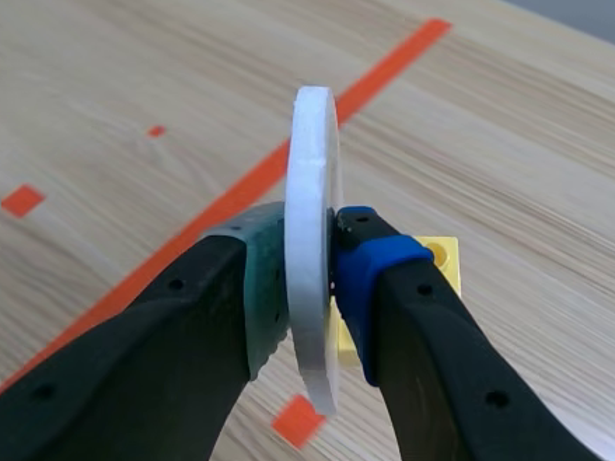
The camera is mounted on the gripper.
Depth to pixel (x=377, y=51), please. 16.6 inches
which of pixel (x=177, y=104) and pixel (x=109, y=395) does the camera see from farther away pixel (x=177, y=104)
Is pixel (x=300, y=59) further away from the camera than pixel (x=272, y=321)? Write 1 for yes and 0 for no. 1
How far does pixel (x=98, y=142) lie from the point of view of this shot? 14.7 inches
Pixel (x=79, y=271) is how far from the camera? 12.3 inches
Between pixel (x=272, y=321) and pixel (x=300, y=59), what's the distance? 13.2 inches
